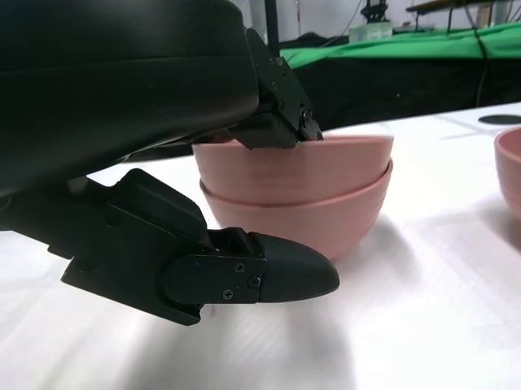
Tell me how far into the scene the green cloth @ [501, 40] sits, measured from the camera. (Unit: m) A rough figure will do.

0.73 m

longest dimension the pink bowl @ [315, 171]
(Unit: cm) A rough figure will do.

10 cm

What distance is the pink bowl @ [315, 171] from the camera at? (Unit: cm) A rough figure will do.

14 cm

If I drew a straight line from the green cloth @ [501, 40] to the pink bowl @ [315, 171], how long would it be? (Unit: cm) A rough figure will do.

86 cm

